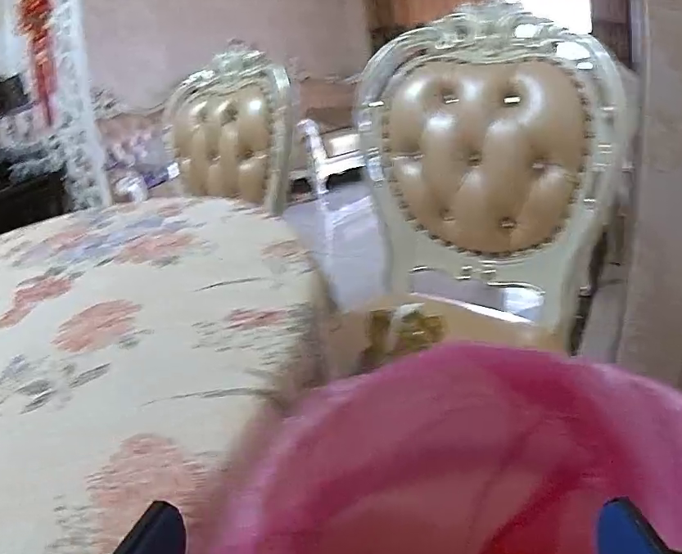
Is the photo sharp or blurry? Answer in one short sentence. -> The photo is somewhat blurry.
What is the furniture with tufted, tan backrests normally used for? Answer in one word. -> Sitting
What is the distance between the spot at [406, 120] and the pink bag at [500, 547], measured point to point? Reply in plain English. -> The distance is about 0.827 meters.
Under 0.2 meters from the camera, the pink bag at [500, 547]? -> No.
How far off is the spot at [504, 39] from whoever took this picture? Reply in plain English. -> Maybe 0.848 meters.
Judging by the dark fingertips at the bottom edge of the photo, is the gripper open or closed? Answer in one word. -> Open
